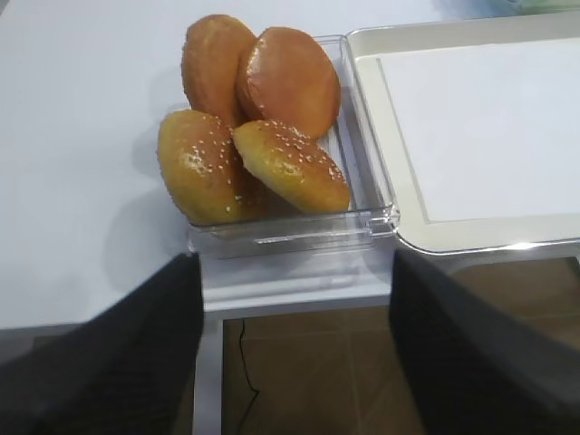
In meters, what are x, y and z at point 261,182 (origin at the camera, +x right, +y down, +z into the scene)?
(-0.020, -0.010, 0.299)

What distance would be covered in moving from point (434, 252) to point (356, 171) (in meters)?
0.094

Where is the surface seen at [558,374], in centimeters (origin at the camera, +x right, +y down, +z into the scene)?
(3.6, 2.4, 6.1)

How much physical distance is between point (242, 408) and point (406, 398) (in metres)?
0.387

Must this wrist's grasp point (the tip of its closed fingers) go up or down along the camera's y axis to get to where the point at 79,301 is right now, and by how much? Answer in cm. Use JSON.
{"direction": "down", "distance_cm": 4.3}

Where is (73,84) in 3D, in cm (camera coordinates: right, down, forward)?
(-21.3, -11.0, 43.9)

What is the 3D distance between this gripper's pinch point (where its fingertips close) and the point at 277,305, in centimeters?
18.3

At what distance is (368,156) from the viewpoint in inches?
13.37

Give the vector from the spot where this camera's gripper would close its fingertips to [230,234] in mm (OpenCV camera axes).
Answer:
(-39, -5, 156)

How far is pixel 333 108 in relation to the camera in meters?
0.374

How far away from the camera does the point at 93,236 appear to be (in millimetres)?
333

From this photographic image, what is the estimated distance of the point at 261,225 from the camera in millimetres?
276

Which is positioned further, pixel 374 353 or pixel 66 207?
pixel 374 353

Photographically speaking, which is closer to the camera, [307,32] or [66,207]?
[66,207]

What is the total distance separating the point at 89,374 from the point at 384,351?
1149 millimetres

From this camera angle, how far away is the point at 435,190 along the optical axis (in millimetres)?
347

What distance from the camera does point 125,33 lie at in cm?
48.9

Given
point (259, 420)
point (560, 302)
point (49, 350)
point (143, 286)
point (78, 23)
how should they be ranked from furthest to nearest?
point (560, 302) > point (259, 420) > point (78, 23) > point (143, 286) > point (49, 350)

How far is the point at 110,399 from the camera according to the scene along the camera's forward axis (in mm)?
65

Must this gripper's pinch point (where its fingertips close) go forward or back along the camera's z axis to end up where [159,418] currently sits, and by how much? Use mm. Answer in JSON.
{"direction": "back", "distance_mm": 33}

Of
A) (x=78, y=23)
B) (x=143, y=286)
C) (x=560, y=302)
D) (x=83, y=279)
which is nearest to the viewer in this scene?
(x=143, y=286)

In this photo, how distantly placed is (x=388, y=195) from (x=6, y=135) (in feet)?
1.111

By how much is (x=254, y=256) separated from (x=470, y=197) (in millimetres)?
172

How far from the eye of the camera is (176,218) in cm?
34.0

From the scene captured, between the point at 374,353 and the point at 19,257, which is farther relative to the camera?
the point at 374,353

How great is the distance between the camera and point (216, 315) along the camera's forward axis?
29.9cm

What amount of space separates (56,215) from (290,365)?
88.5cm
